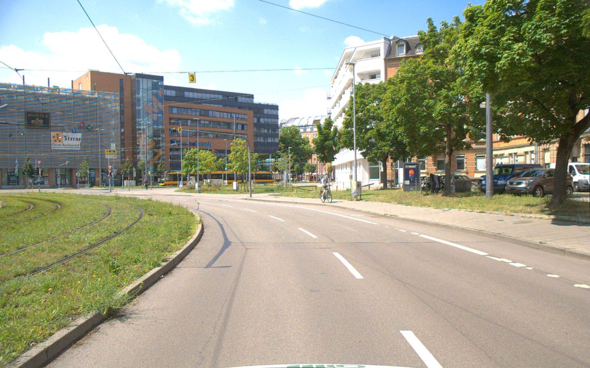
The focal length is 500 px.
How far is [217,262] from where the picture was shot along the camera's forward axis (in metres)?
9.70

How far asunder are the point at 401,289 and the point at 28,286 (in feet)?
16.7

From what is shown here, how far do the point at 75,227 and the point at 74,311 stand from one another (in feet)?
38.0

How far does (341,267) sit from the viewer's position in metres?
9.15

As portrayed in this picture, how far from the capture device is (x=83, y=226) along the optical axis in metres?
16.2

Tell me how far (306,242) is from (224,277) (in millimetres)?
5217

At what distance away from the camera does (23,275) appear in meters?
7.35

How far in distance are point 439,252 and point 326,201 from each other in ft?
79.7

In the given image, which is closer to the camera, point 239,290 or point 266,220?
point 239,290

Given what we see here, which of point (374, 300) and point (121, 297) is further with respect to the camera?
point (374, 300)

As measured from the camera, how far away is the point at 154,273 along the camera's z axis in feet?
26.0

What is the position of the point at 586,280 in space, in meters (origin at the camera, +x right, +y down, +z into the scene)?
(4.69, 1.55, 8.12)

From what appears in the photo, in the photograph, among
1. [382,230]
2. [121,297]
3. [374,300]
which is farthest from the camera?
[382,230]

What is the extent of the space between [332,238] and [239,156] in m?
43.2

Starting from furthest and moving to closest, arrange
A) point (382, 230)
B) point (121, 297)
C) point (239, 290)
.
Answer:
1. point (382, 230)
2. point (239, 290)
3. point (121, 297)

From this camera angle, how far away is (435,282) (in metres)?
7.83

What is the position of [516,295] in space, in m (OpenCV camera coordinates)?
(3.06, 1.55, 7.01)

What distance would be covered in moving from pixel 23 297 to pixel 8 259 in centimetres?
364

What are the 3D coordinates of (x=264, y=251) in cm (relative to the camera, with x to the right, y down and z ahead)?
(-80, 154, 1130)

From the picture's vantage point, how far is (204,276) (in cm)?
830

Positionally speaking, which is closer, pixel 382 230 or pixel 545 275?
pixel 545 275

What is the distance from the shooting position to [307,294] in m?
6.96

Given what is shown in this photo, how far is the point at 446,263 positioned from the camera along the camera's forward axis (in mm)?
9980
